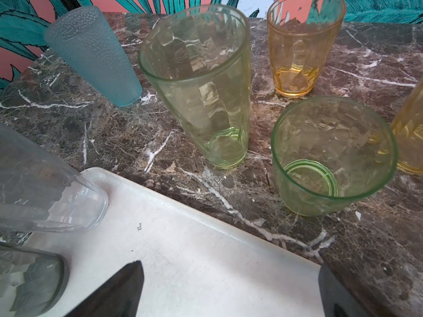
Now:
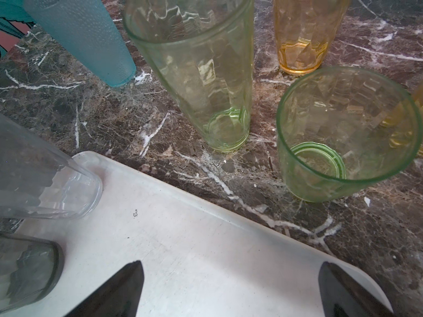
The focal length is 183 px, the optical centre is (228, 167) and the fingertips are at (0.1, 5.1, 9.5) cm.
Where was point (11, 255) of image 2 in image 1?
[19, 267]
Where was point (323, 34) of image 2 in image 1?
[314, 62]
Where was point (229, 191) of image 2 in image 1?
[228, 206]
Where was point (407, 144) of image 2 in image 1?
[388, 163]
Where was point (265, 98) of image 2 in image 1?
[262, 118]
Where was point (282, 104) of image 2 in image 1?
[277, 127]
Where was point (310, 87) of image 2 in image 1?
[301, 111]
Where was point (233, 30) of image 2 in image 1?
[232, 67]
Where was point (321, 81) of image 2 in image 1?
[311, 107]
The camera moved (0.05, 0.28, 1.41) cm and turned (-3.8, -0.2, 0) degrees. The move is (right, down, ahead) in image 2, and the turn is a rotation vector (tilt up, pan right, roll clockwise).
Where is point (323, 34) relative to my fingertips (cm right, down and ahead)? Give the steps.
In image 1: (314, 62)
Lens distortion: small, but non-square pixels can throw off triangulation
Estimated depth ≈ 20.3 cm
Right of the camera ≈ 10.5 cm
Down from the camera ≈ -13.8 cm
Offset = (right, down, depth) - fingertips = (10.5, -13.8, 20.3) - (0.1, 5.1, 9.5) = (10.4, -18.9, 10.8) cm
If I closed now, would that point be between the fingertips? no
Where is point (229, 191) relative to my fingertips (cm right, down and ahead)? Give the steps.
In image 1: (228, 206)
Lens distortion: small
Without the rotation = (228, 206) rotated by (3.8, 0.2, 0) degrees = (229, 193)
Shift in y = 193 - 191 = 2 px, too small to triangulate
Estimated depth ≈ 20.8 cm
Right of the camera ≈ 0.0 cm
Down from the camera ≈ 2.5 cm
Offset = (right, down, depth) - fingertips = (0.0, 2.5, 20.8) - (0.1, 5.1, 9.5) = (-0.1, -2.6, 11.3) cm
If I closed now, would that point be between the fingertips? no
